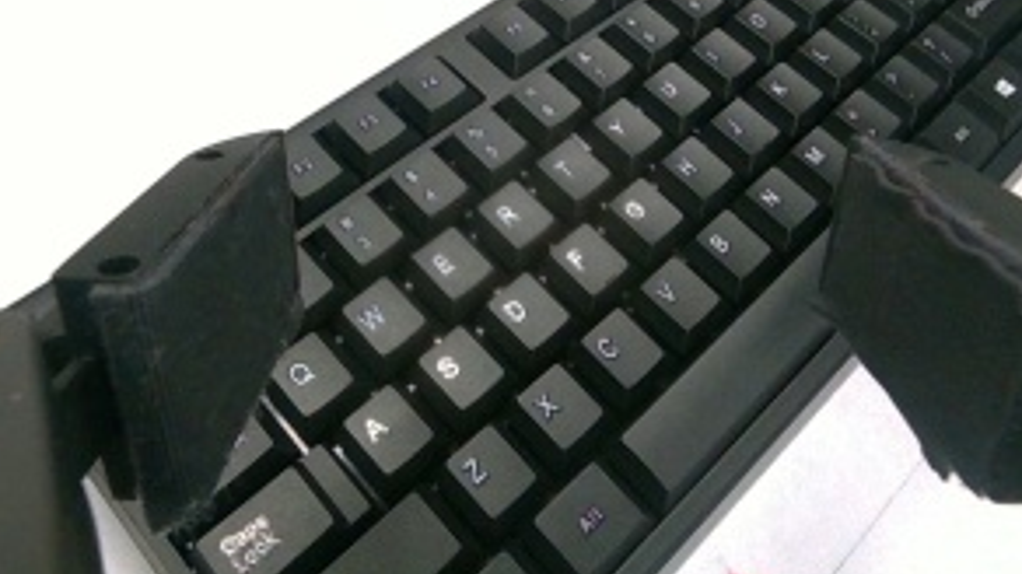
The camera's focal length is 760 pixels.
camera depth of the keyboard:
16.4cm
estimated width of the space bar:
1.6cm
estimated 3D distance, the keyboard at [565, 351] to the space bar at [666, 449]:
2.9cm
